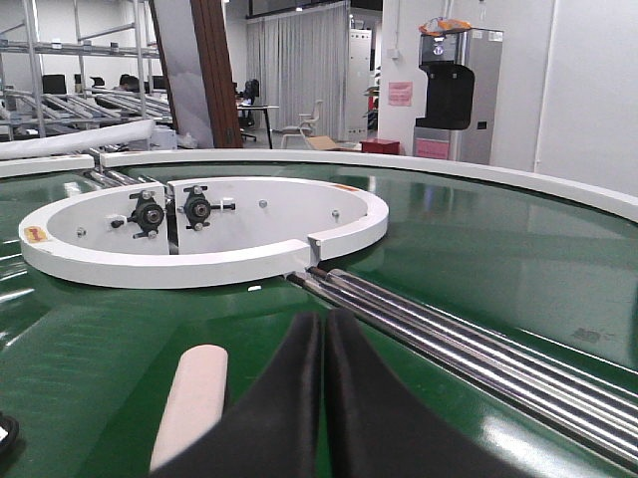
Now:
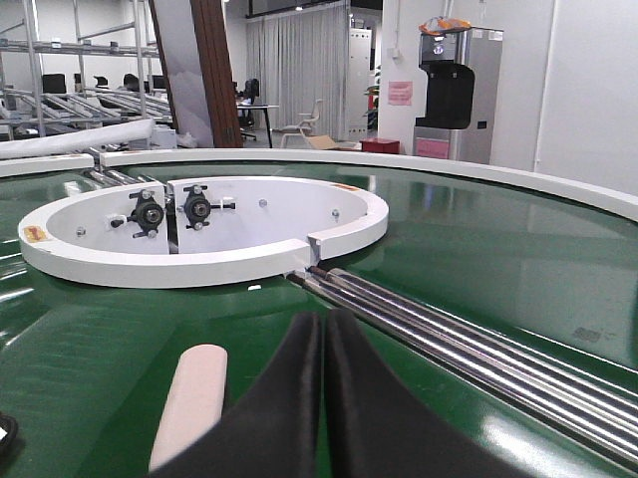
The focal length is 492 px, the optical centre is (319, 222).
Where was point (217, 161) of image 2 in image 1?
[217, 162]
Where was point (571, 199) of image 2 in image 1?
[570, 199]
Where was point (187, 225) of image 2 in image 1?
[188, 226]
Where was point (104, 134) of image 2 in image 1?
[104, 135]
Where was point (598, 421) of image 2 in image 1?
[597, 421]
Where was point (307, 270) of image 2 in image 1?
[307, 270]
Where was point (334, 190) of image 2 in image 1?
[334, 191]
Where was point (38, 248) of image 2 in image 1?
[38, 248]
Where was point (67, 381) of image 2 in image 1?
[67, 382]
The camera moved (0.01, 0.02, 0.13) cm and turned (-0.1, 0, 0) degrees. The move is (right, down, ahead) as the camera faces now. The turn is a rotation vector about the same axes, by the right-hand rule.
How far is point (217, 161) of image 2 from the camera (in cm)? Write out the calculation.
Match in image 1: (217, 162)
Lens distortion: small
Corrected for the turn = (217, 162) rotated by (0.1, 0, 0) degrees = (217, 161)
Shift in x = 217 - 217 = 0 px, too small to triangulate
Depth by eye: about 169.2 cm
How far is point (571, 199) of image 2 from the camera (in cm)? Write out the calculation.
Match in image 1: (570, 199)
Lens distortion: small
Corrected for the turn = (570, 199) rotated by (0.1, 0, 0) degrees = (570, 198)
Shift in x = 570 - 571 = -1 px, too small to triangulate
Depth by eye: about 117.9 cm
